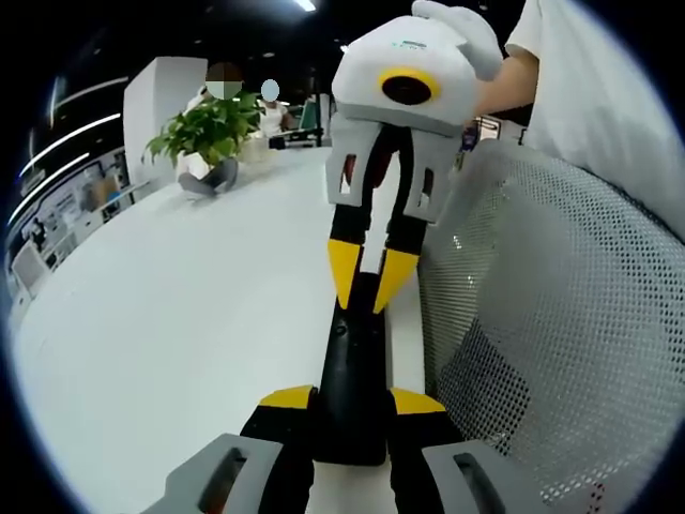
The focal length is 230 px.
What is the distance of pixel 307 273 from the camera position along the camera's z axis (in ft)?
0.736

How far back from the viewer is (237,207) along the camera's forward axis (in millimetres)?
390

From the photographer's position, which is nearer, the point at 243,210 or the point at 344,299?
the point at 344,299

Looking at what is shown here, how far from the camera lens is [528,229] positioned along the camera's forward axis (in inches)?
5.39

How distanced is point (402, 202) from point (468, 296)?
100 mm

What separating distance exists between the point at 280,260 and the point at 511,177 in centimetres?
25.6

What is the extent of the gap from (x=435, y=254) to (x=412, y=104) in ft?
0.573

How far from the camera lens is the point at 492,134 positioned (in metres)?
3.644

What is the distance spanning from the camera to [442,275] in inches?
8.55

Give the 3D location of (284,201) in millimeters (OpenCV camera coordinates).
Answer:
(-133, -141, 400)

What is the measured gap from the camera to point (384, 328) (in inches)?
6.59

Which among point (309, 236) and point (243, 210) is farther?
point (243, 210)

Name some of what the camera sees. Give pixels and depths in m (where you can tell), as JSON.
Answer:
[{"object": "black remote control", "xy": [350, 375], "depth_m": 0.119}, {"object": "potted green plant", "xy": [209, 134], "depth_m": 0.418}, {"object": "white desk", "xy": [161, 321]}]

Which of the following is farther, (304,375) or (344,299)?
(344,299)

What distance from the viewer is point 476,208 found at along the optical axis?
0.201 m

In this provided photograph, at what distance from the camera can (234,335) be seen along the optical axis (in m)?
0.159

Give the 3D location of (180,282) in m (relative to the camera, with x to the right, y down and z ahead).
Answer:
(-0.203, 0.007, 0.207)

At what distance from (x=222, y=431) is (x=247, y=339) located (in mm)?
75
